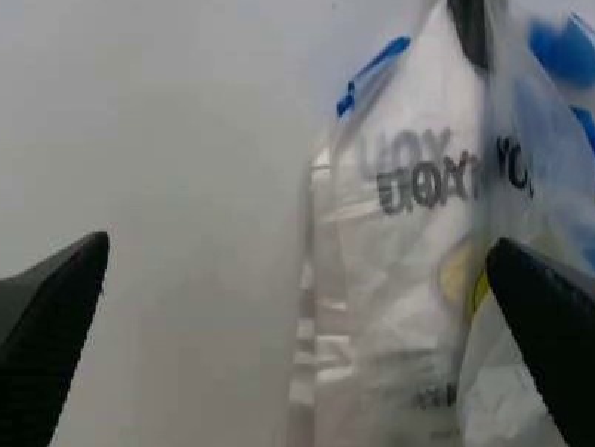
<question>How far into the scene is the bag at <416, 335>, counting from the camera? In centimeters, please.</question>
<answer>43</answer>
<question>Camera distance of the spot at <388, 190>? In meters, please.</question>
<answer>0.44</answer>
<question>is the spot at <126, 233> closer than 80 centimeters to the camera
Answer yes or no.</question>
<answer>Yes</answer>
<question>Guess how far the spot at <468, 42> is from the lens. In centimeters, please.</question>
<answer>44</answer>
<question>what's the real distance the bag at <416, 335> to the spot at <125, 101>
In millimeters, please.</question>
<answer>301</answer>
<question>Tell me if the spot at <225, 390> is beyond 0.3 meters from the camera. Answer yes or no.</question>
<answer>Yes</answer>
